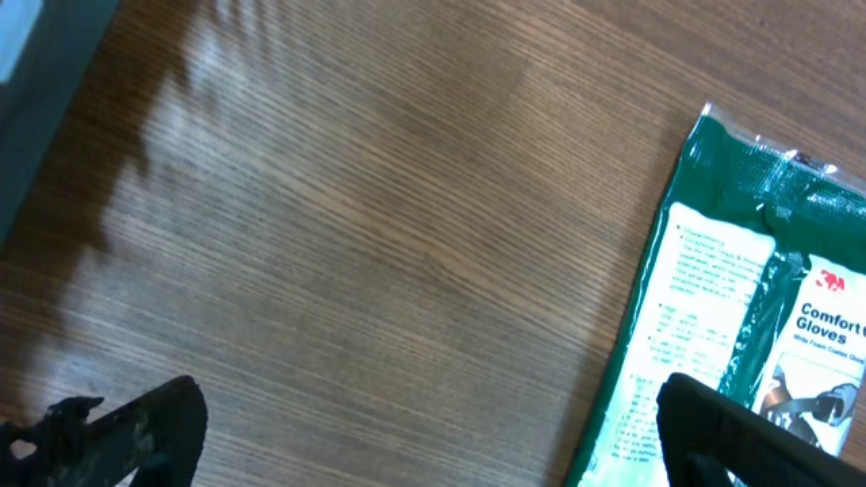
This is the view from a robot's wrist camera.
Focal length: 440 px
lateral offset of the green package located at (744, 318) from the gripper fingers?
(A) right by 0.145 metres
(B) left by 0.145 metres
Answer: (A) right by 0.145 metres
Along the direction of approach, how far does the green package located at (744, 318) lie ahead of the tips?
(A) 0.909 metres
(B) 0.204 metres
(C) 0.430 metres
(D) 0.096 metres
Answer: (D) 0.096 metres
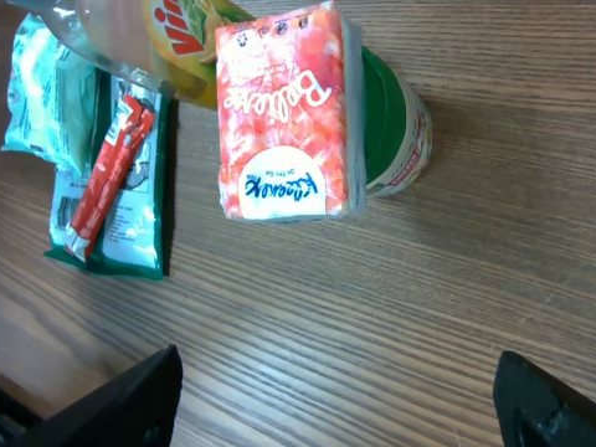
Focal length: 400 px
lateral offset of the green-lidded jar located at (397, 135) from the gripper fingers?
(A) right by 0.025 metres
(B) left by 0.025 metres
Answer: (A) right by 0.025 metres
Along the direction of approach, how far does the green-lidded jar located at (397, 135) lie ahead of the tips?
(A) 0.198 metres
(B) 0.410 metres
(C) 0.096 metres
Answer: (C) 0.096 metres
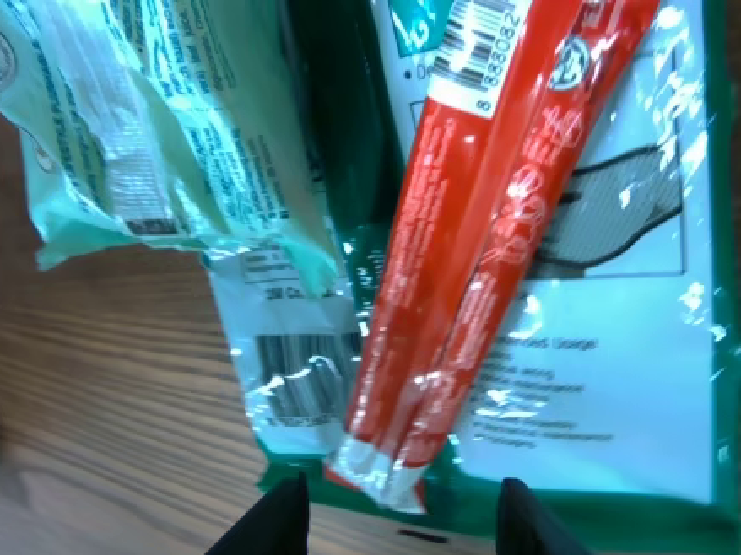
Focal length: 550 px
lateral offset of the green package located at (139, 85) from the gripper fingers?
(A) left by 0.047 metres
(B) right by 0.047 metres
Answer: (A) left by 0.047 metres
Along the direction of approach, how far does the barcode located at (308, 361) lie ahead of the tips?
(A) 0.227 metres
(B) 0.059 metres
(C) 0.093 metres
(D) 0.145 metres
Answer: (B) 0.059 metres
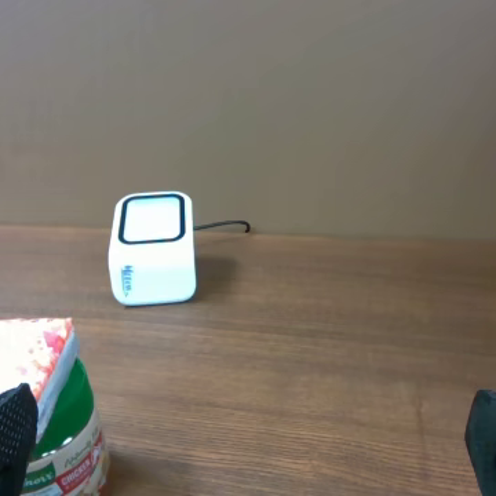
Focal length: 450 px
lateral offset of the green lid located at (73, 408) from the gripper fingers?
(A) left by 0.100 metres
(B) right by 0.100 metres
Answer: (A) left by 0.100 metres
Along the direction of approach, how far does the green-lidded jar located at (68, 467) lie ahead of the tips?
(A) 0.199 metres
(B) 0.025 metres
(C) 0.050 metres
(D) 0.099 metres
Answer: (D) 0.099 metres
